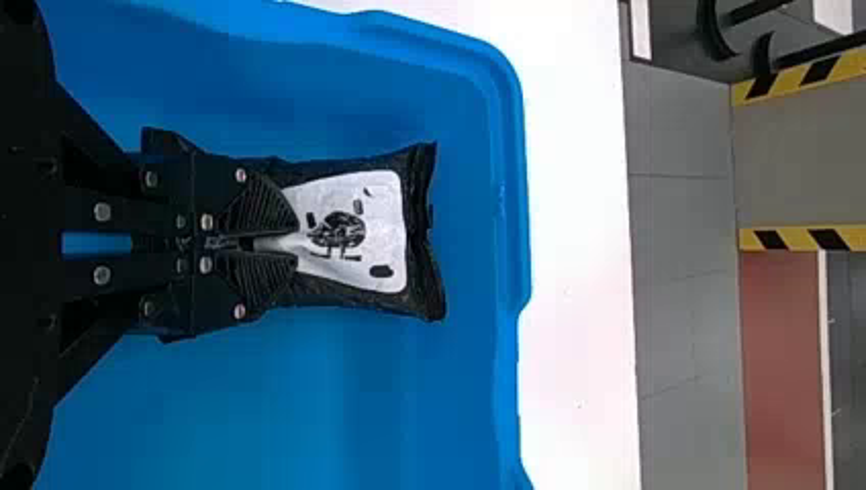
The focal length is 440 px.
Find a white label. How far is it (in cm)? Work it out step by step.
Pixel: (348, 246)
Endpoints: (330, 178), (330, 278)
Size in pixels = 278 - 178 = 100 px
True size ≈ 4.6 cm
Distance from the camera = focal length × true size / size in pixels = 440 × 4.6 / 100 = 20.2 cm
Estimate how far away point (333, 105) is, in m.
0.211
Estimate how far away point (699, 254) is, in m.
1.758
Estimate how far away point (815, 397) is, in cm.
233.5
